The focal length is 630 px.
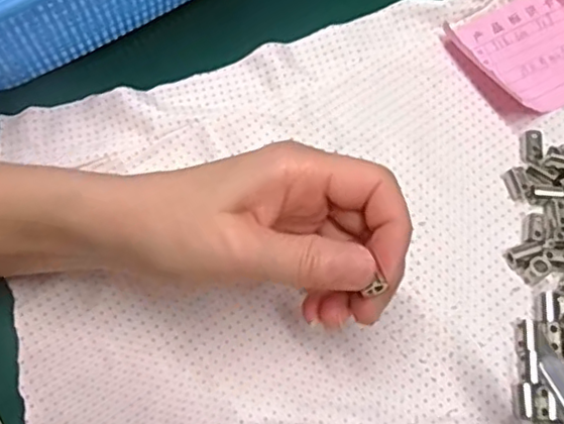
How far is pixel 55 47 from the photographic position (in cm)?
33.0

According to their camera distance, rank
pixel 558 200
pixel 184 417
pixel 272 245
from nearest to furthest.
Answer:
pixel 272 245 → pixel 184 417 → pixel 558 200

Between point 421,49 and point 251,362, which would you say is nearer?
point 251,362

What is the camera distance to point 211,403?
275 mm

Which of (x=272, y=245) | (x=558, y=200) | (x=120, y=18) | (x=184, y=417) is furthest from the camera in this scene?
(x=120, y=18)

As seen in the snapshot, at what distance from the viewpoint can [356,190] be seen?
0.229m

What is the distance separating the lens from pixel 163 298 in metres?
0.296

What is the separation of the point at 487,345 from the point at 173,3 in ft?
0.799

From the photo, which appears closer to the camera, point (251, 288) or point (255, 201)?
point (255, 201)

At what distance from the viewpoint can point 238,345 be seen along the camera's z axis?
0.286 meters

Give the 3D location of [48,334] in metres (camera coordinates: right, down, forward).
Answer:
(-0.108, 0.057, 0.290)

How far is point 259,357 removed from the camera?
0.283 metres

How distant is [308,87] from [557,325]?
17.2 centimetres

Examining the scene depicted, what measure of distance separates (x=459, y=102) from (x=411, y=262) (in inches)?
3.83

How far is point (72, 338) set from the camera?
0.950ft

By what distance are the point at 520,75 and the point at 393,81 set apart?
0.221 feet

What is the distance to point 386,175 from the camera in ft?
0.747

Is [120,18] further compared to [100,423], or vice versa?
[120,18]

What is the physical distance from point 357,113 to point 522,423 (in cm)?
17.0

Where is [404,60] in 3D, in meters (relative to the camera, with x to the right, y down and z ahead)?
(0.067, -0.084, 0.347)

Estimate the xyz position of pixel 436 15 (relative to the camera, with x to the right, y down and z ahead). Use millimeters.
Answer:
(87, -110, 353)

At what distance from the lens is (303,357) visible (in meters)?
0.283

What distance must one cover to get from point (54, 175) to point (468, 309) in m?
0.191
